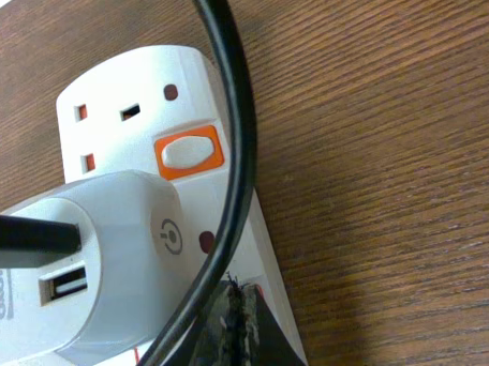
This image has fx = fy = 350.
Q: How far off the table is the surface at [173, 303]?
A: 2 inches
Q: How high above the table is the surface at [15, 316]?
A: 3 inches
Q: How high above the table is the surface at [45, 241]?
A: 3 inches
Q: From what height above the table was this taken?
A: 5 inches
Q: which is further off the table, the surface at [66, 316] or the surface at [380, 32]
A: the surface at [66, 316]
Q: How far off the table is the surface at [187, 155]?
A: 1 inch
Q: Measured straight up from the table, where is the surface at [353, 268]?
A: 0 inches
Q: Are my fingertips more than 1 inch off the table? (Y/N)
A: Y
